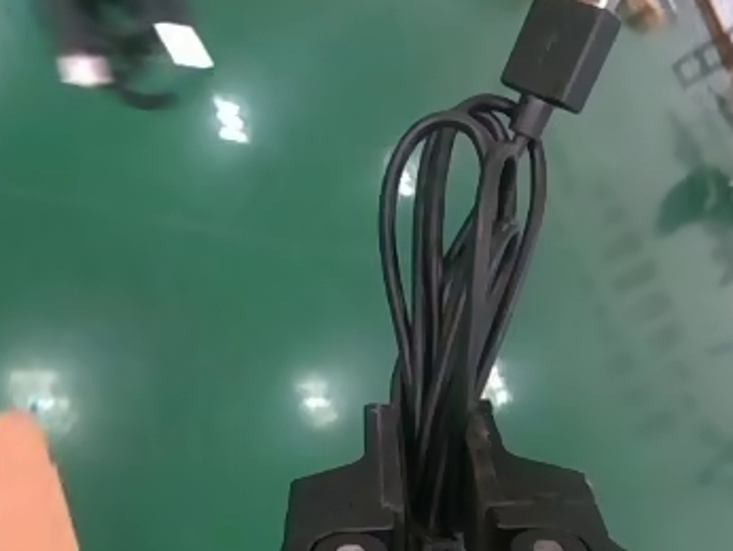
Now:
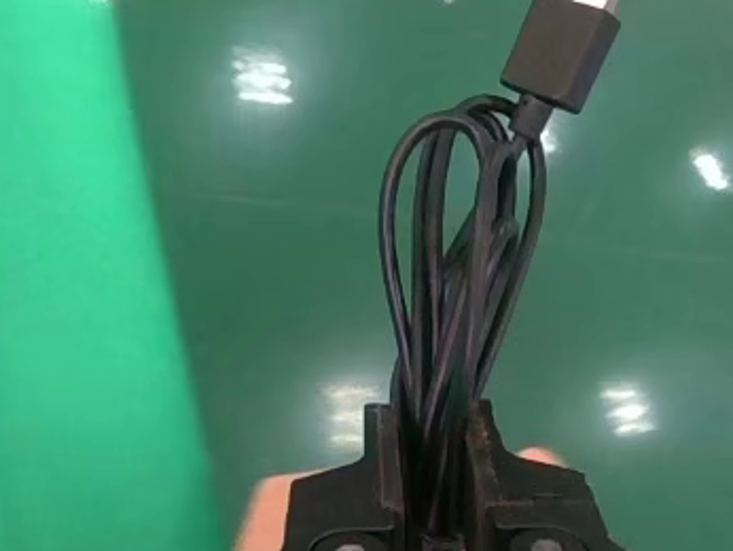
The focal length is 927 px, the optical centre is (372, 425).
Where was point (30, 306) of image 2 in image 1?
out of view
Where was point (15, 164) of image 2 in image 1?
out of view
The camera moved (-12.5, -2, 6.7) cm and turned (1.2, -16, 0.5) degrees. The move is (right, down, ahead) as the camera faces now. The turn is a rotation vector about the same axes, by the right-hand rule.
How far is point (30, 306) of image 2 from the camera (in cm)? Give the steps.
In image 1: out of view, so can't triangulate
Depth by eye ~ 49.2 cm
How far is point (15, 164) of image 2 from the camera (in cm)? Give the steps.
In image 1: out of view, so can't triangulate
Depth by eye ~ 52.2 cm
